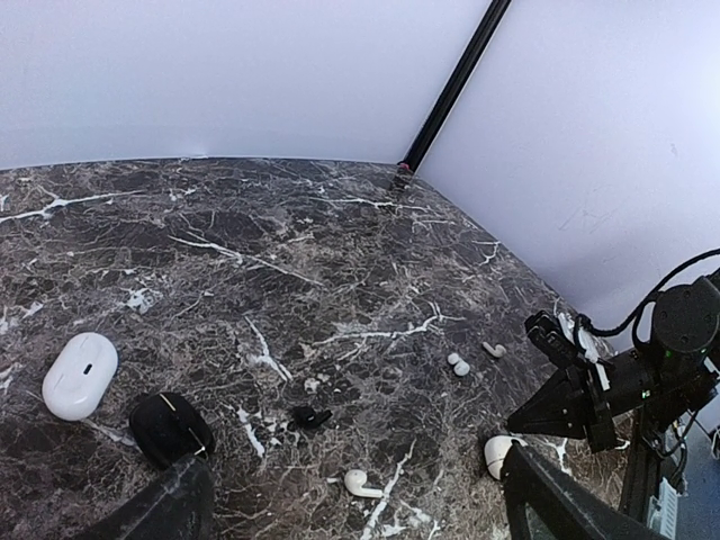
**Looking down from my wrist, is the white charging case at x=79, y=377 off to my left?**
yes

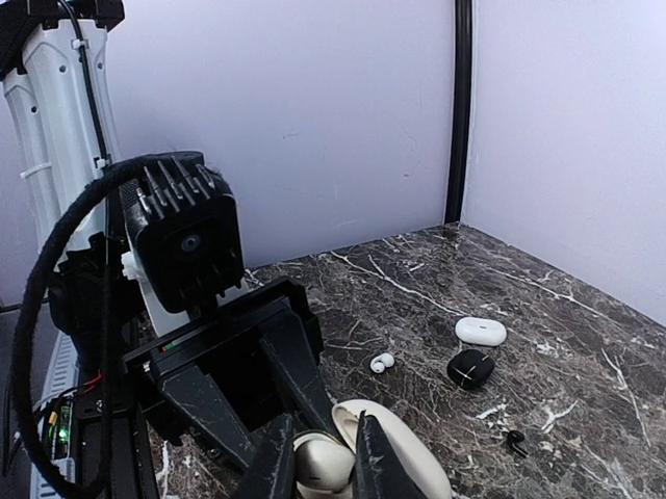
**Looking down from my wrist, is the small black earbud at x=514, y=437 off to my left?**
no

